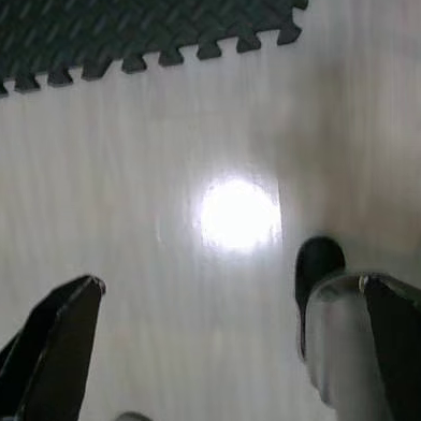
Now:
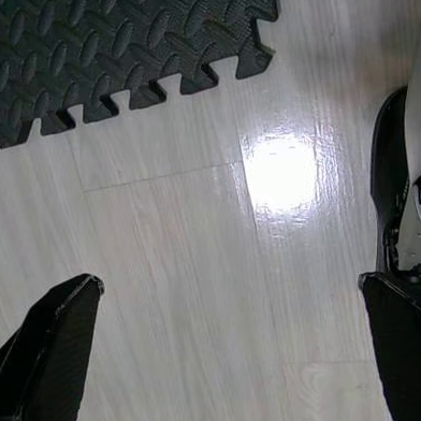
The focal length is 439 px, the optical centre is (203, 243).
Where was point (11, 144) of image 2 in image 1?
[92, 78]
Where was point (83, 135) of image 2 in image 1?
[151, 76]
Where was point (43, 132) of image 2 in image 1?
[124, 69]
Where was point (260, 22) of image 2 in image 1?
[294, 9]
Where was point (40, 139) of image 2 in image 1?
[115, 76]
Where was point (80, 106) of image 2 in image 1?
[156, 53]
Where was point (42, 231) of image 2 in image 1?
[101, 152]
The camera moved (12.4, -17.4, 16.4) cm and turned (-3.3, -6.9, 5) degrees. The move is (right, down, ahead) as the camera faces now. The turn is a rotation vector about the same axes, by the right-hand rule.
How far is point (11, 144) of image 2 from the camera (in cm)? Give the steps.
Same point in image 1: (92, 78)
Lens distortion: small
Corrected for the turn = (92, 78) rotated by (3.3, 6.9, -5) degrees = (130, 61)
Shift in x = 130 - 11 = 119 px
Pixels from centre = 130 - 203 = -73 px
Depth = (focal length × move right - pixels from centre × move ahead) / shift = (439 × 12.4 - (-73) × 16.4) / 119 = (5443.6 - (-1197.2)) / 119 = 6640.8 / 119 = 55.8 cm
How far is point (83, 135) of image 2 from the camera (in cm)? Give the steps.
Same point in image 1: (151, 76)
Lens distortion: small
Corrected for the turn = (151, 76) rotated by (3.3, 6.9, -5) degrees = (188, 51)
Shift in x = 188 - 83 = 105 px
Pixels from centre = 188 - 203 = -15 px
Depth = (focal length × move right - pixels from centre × move ahead) / shift = (439 × 12.4 - (-15) × 16.4) / 105 = (5443.6 - (-246)) / 105 = 5689.6 / 105 = 54.2 cm
